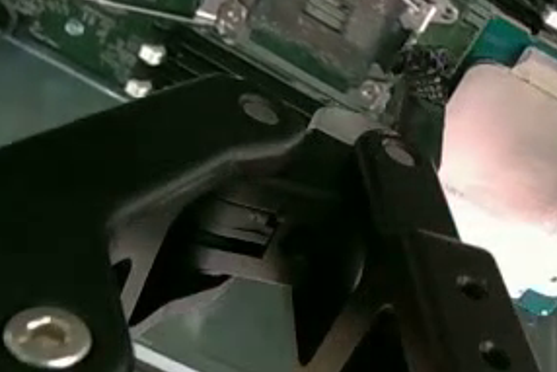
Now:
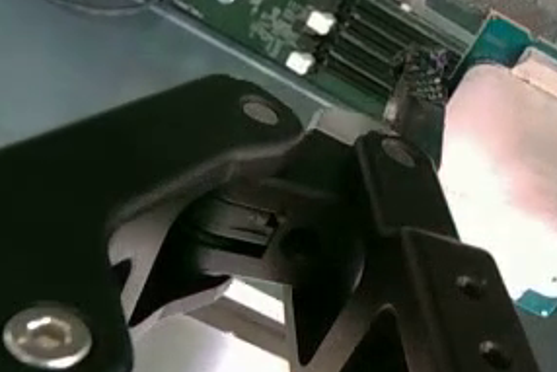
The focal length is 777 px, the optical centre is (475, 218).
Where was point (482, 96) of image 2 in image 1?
moved
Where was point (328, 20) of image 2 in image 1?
[157, 52]
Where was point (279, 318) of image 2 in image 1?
hidden
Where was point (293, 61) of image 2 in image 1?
[130, 87]
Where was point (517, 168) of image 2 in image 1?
moved
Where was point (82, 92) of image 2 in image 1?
out of view
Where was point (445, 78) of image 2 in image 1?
on the gripper
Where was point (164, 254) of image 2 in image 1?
on the gripper
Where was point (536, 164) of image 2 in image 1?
moved
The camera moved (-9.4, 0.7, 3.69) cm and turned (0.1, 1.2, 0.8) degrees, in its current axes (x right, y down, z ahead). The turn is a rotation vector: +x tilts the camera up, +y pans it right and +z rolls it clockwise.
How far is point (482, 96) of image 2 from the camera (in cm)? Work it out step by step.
Match in image 1: it moved, so can't triangulate
Estimated depth ~ 13.6 cm
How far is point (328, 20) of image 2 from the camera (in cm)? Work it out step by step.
Match in image 1: (157, 52)
Lens distortion: small
Without the rotation = (157, 52) rotated by (-0.1, -1.2, -0.8) degrees = (136, 57)
Parallax in x = 136 - 328 = -192 px
Pixels from centre = 136 - 475 = -339 px
Depth = (focal length * move right - pixels from centre * move ahead) / parallax = (777 * (-9.4) - (-339) * 3.69) / (-192) = (-7303.8 - (-1250.91)) / (-192) = -6052.89 / (-192) = 31.5 cm
